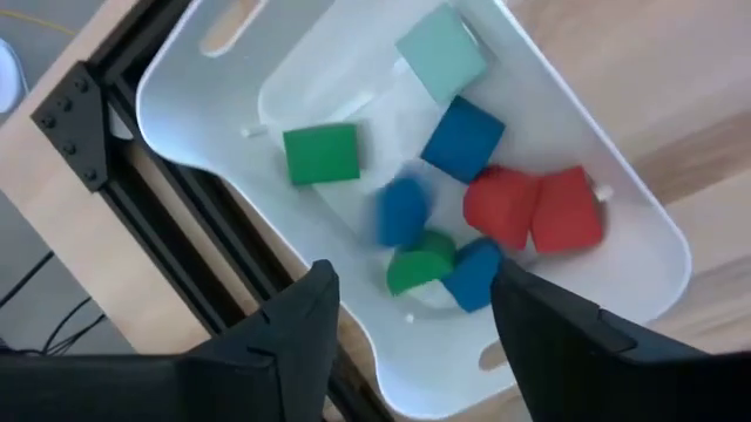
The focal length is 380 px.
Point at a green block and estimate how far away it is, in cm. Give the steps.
Pixel: (322, 145)
Edge pixels: (287, 158), (357, 150)
Size in the image = √((357 − 287)² + (158 − 150)²) = 70 px
Real size ≈ 4.1 cm
Depth = focal length × real size / size in the image = 380 × 4.1 / 70 = 22.3 cm
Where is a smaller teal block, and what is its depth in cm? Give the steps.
Pixel: (439, 50)
Edge pixels: (420, 21), (466, 85)
Size in the image = √((466 − 420)² + (85 − 21)²) = 79 px
Real size ≈ 3.9 cm
Depth = focal length × real size / size in the image = 380 × 3.9 / 79 = 18.8 cm
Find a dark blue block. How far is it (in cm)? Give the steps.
Pixel: (403, 198)
Edge pixels: (403, 176), (403, 245)
Size in the image = 245 − 176 = 69 px
Real size ≈ 3.9 cm
Depth = focal length × real size / size in the image = 380 × 3.9 / 69 = 21.5 cm
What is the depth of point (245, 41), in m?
0.177
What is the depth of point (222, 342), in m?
0.062
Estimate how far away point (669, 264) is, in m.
0.139
